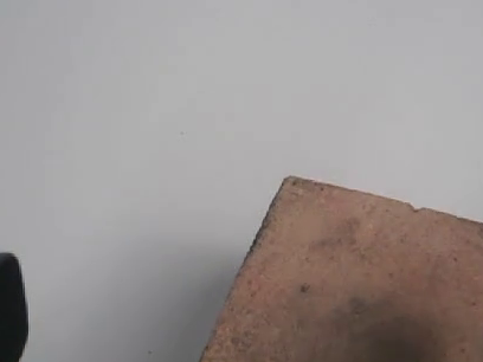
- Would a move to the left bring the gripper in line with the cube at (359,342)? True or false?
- False
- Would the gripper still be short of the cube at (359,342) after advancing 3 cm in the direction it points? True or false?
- False
